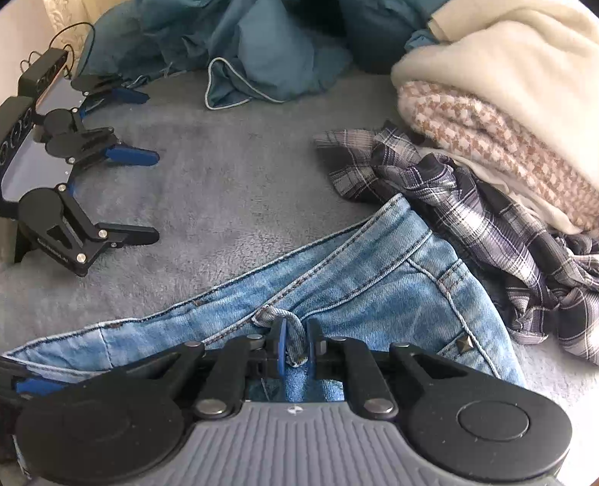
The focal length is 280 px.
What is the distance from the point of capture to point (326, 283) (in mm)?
168

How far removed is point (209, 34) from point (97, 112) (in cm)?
19.3

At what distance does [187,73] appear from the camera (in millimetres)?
334

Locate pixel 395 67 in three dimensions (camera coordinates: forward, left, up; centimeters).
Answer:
(26.0, -10.6, 19.7)

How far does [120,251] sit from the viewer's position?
7.47 inches

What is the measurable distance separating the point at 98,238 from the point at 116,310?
0.05 meters

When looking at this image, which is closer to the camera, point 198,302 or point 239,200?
point 198,302

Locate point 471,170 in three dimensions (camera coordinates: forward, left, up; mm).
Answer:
(192, -137, 60)

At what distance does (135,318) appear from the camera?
161mm

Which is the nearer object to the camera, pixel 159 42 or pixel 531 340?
pixel 531 340

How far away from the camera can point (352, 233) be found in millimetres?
185

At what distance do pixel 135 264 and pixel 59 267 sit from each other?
3.46 inches

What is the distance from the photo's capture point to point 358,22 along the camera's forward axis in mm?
250

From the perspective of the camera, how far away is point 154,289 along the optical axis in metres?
0.17

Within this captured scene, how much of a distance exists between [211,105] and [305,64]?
0.373 feet

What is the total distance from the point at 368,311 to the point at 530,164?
189mm

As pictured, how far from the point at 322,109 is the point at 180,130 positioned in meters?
0.15

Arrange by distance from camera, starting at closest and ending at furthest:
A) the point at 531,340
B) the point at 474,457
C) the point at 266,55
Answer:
the point at 474,457
the point at 531,340
the point at 266,55

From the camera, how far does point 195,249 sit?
189mm

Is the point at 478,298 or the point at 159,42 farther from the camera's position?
the point at 159,42

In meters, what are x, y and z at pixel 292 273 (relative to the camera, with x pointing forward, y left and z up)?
(0.176, 0.005, -0.019)

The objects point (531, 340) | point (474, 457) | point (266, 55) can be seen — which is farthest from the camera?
point (266, 55)

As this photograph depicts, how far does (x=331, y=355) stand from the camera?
91 millimetres
